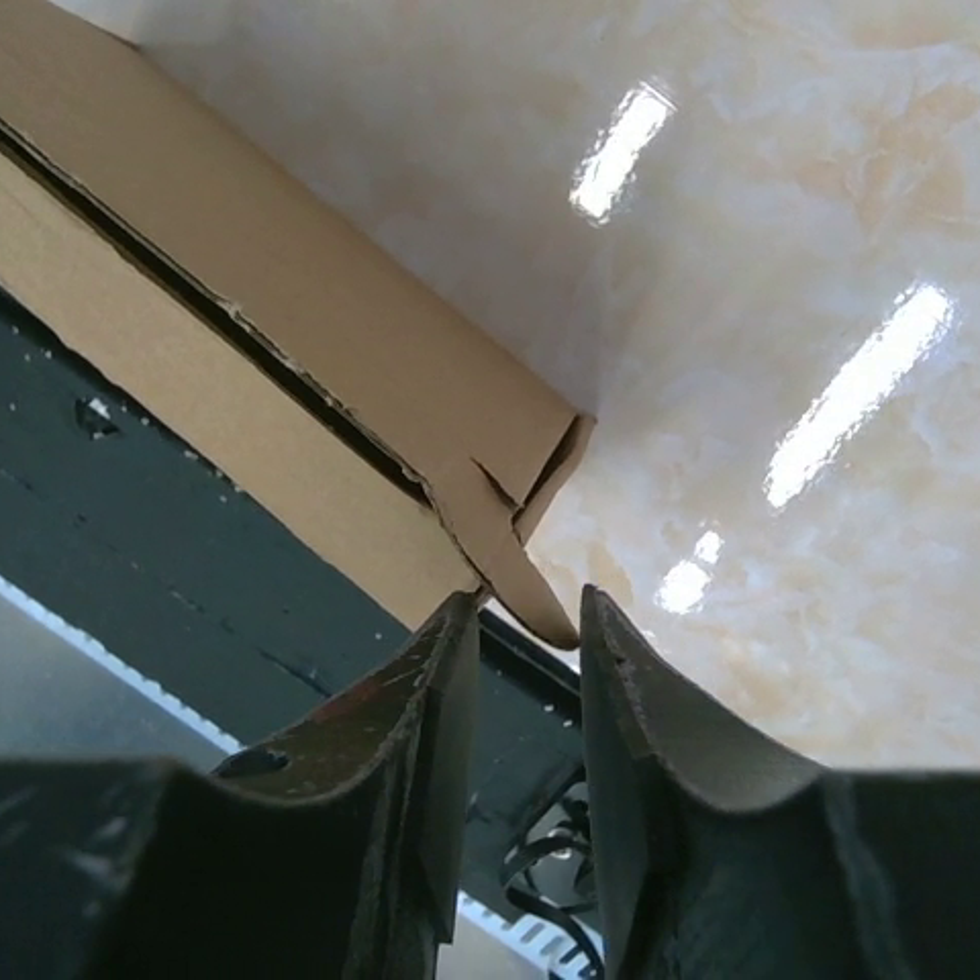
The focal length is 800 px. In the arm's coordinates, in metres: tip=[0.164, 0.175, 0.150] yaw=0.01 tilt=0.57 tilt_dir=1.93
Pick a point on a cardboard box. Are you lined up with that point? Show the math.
Cardboard box: at (219, 295)
Where the gripper would land: (540, 583)
Offset right in the picture ≈ -0.061 m
Offset up in the picture ≈ 0.054 m
Picture right, in the arm's axes = (cos(yaw), sin(yaw)) = (cos(0.01), sin(0.01)) = (1.000, 0.010)
Picture up, in the arm's axes = (-sin(yaw), cos(yaw)) = (-0.010, 1.000)
Move = offset right × picture right + offset up × picture up = -0.061 × (1.000, 0.010) + 0.054 × (-0.010, 1.000) = (-0.062, 0.053) m
Target = tip + move = (0.164, 0.175) + (-0.062, 0.053) = (0.102, 0.228) m
Distance to move = √((-0.062)² + 0.053²) = 0.082 m
Lined up (within 0.02 m)? 0.082 ≥ 0.02, so no
